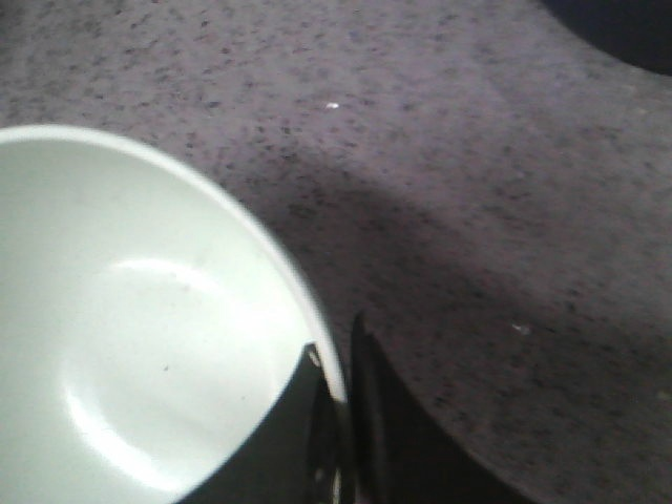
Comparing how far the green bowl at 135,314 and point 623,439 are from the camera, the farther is point 623,439.
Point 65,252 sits 15 cm from the camera.
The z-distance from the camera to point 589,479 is 19 cm.
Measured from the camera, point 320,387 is 9 cm away.
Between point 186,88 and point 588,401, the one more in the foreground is point 588,401.
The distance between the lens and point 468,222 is 20 cm.
